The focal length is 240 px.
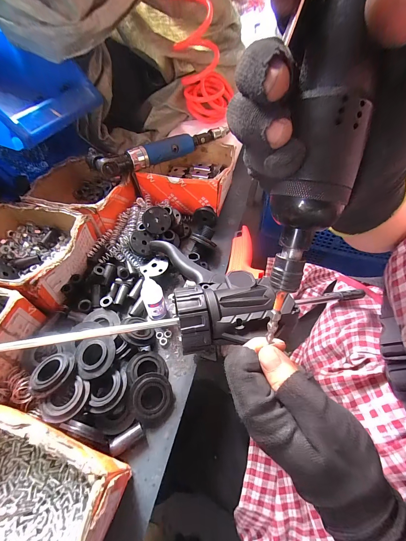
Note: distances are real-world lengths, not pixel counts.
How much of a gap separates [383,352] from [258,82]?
0.922ft

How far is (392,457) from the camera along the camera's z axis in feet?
0.72

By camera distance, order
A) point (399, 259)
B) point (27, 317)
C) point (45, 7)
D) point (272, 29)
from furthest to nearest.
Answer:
point (272, 29) > point (45, 7) > point (27, 317) > point (399, 259)

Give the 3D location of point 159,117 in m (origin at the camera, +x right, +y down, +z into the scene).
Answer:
(-0.099, -0.343, 0.529)

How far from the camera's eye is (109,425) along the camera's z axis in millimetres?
238

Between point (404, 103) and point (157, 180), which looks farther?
point (157, 180)

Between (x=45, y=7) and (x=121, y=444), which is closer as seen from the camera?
(x=121, y=444)

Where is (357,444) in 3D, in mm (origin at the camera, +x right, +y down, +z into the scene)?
(89, 100, 136)

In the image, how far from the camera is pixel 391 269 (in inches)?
8.48

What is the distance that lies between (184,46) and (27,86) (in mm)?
314

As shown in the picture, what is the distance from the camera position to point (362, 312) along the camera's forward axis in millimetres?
302

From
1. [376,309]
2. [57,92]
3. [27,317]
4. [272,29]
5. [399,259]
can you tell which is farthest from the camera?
[272,29]

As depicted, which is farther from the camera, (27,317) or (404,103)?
(27,317)

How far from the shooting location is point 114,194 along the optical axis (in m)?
0.38

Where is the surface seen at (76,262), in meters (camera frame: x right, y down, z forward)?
(-0.176, -0.012, 0.330)

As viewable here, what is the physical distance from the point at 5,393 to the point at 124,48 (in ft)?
1.95

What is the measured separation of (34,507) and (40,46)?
23.16 inches

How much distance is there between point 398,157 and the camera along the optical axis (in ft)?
0.43

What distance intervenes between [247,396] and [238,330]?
0.250ft

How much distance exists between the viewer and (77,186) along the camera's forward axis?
0.47 m

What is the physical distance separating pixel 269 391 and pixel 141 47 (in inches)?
23.17

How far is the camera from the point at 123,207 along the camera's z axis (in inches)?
16.15

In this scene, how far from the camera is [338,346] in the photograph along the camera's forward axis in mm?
297
